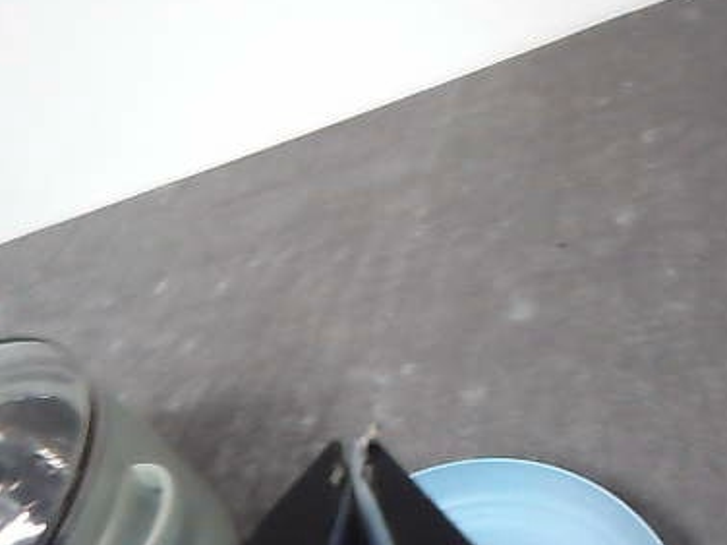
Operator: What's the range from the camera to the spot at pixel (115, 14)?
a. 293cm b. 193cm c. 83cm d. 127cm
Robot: c
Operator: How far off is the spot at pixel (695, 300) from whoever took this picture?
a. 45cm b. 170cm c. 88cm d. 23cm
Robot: a
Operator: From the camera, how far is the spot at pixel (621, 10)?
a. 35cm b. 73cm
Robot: b
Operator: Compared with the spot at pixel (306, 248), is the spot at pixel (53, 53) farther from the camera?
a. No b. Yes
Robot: b
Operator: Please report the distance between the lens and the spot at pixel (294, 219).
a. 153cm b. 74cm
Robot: b
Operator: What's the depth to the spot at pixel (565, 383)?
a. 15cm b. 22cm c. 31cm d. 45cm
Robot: d
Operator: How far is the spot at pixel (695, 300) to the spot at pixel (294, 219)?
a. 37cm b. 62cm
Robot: a
